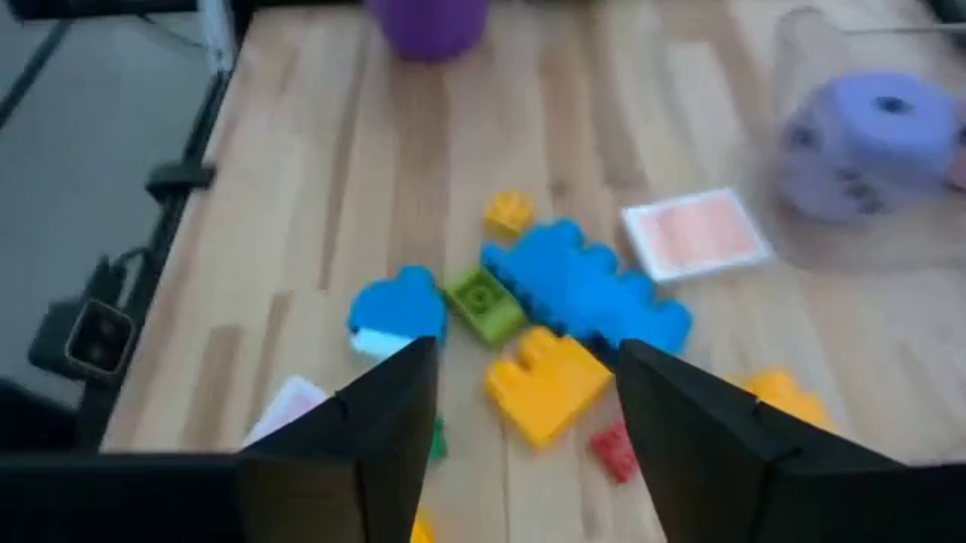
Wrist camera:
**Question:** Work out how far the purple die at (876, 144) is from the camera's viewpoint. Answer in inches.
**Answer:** ~12.4 in

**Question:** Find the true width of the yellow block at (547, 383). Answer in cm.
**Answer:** ~6.6 cm

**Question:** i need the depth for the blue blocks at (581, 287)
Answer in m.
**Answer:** ~0.335 m

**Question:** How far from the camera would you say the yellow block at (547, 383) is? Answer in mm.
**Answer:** ~303 mm

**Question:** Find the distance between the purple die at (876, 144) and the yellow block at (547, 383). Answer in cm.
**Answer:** ~26.4 cm

